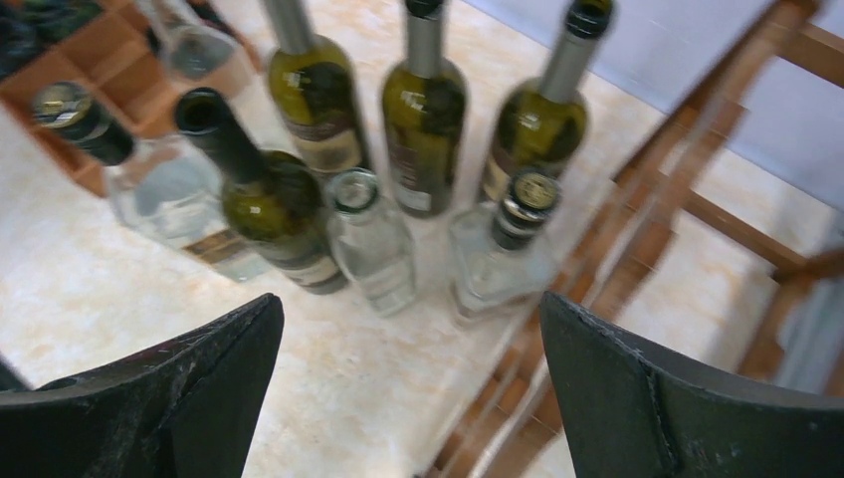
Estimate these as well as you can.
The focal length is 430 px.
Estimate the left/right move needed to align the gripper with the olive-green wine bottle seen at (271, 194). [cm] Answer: 9.6cm to the left.
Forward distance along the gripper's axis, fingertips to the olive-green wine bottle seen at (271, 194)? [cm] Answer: 12.7cm.
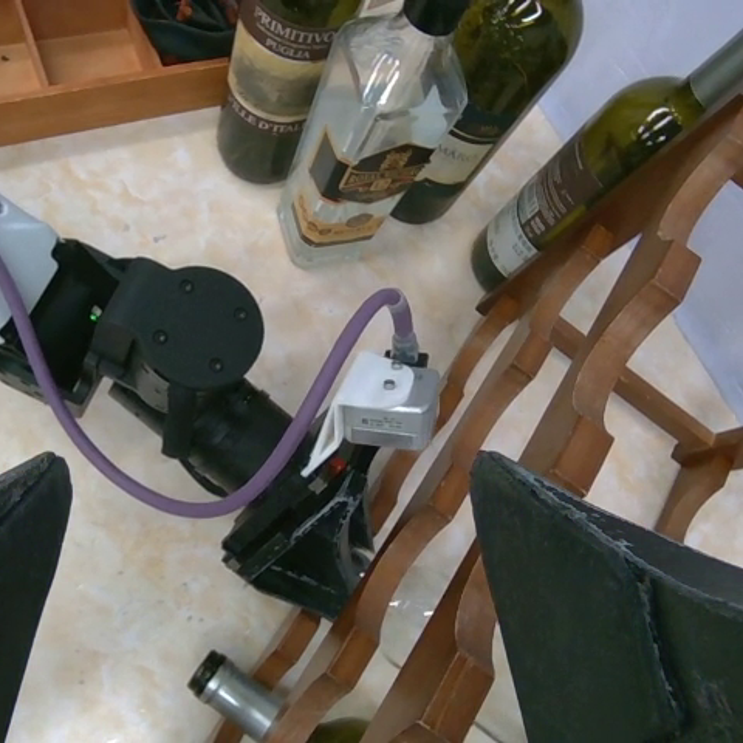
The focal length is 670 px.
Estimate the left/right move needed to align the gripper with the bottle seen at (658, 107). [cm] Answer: 21.7cm to the right.
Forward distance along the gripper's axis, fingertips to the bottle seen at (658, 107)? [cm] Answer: 28.2cm.
